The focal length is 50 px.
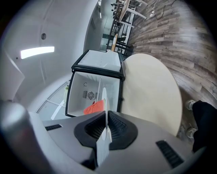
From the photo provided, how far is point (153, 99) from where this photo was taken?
0.17m

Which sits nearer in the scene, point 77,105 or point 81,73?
point 81,73

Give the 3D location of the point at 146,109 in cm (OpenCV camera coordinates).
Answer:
(17.9, 10.9, 19.4)

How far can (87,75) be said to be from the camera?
465 millimetres

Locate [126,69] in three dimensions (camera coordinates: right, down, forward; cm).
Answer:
(17.5, -16.4, 46.0)

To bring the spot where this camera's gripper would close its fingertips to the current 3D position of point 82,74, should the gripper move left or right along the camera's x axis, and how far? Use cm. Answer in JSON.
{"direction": "left", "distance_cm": 23.9}

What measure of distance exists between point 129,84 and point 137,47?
1.82 metres

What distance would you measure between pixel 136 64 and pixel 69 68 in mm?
3327

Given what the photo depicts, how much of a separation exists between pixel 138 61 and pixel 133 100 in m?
0.27

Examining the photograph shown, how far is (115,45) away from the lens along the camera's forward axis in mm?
1518

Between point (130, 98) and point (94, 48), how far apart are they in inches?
143.90

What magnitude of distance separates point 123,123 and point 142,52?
1.75 m

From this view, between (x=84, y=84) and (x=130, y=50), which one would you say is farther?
(x=130, y=50)

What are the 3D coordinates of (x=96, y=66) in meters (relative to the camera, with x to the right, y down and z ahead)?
(-0.103, -0.168, 0.411)

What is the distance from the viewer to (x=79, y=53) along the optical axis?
212.5cm

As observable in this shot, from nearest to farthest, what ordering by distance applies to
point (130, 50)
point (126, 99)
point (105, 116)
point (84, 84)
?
point (105, 116) < point (126, 99) < point (84, 84) < point (130, 50)

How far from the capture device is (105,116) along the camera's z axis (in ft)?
0.32

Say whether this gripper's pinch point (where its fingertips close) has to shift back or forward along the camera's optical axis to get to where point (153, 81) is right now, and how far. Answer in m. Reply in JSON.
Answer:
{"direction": "forward", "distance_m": 0.075}

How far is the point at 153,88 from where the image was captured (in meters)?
0.18

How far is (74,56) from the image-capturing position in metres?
2.16

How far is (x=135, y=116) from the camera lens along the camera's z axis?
0.834ft

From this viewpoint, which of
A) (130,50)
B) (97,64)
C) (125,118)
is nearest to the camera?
(125,118)

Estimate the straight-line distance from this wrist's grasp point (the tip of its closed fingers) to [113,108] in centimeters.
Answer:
40.9

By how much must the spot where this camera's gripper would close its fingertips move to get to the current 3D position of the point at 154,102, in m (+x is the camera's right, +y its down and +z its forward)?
(0.198, 0.011, 0.058)

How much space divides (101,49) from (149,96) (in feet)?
12.07

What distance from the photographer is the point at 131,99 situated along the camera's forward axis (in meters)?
0.33

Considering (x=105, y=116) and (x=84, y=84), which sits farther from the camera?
(x=84, y=84)
